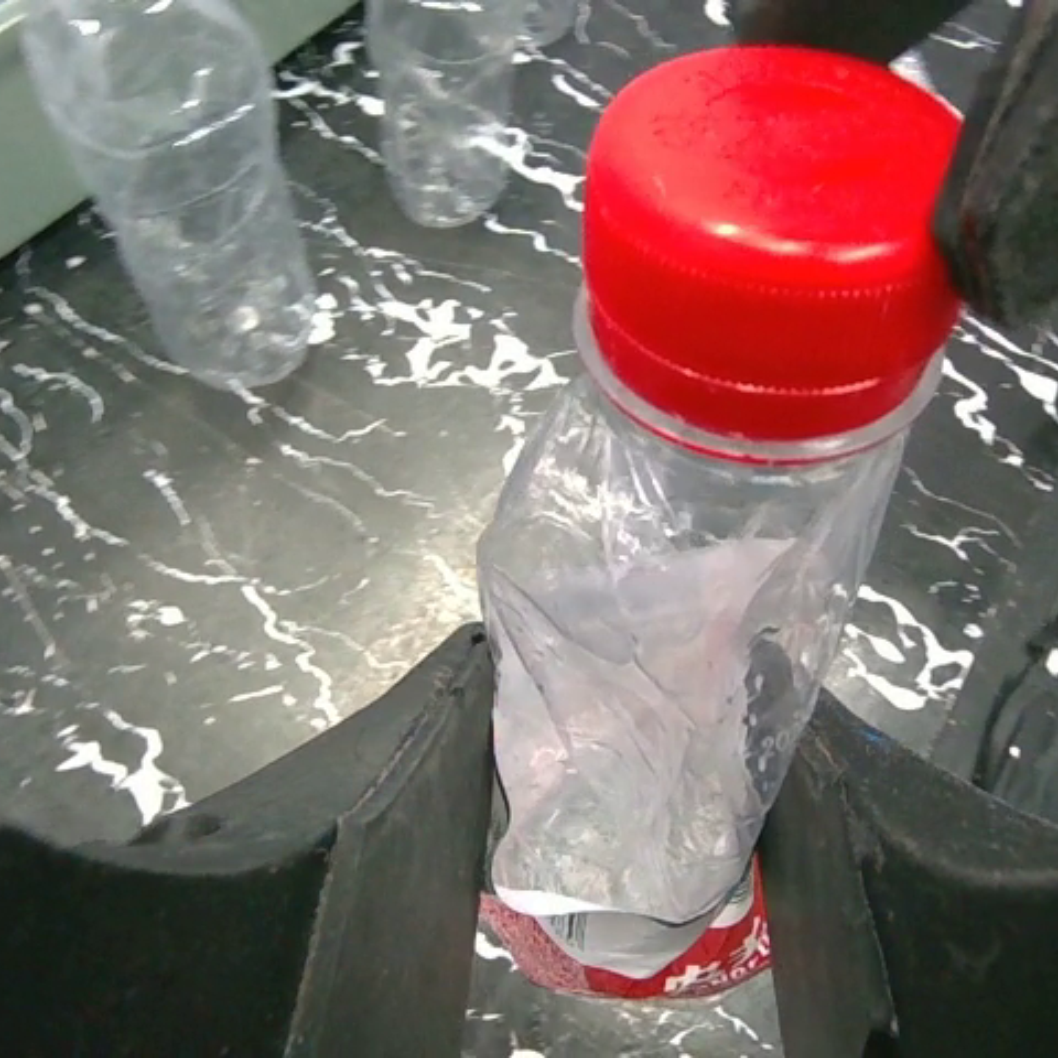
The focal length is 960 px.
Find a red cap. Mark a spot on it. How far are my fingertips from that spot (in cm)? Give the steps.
Where the fingertips would meet: at (619, 652), depth ≈ 14.9 cm
Red cap: at (772, 298), depth ≈ 6.5 cm
Ahead = object depth - fingertip depth = 6.5 - 14.9 = -8.4 cm
Right of the fingertips ≈ 1.2 cm
Down from the fingertips ≈ -3.4 cm
Straight-line distance = √(ahead² + right² + down²) = √((-8.4)² + 1.2² + (-3.4)²) = 9.1 cm
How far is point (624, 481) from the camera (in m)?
0.088
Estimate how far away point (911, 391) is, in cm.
7.8
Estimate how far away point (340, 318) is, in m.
0.411
